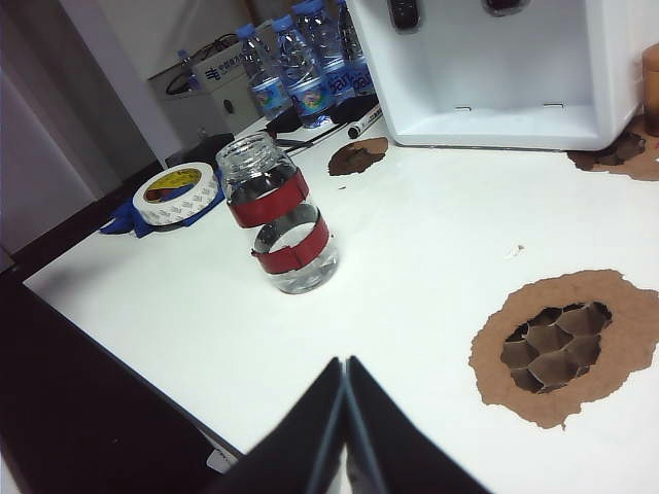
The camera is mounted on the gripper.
Range to the bottle at (x=281, y=220), in feet? 1.2 ft
Verify: the tape roll at (x=175, y=195) has smaller depth from the camera than pixel (x=16, y=378). Yes
Pixel (x=55, y=388) is less than 8 ft from camera, true? Yes
Seen from the camera, which is farther off, pixel (x=604, y=72) or pixel (x=154, y=129)? Pixel (x=154, y=129)
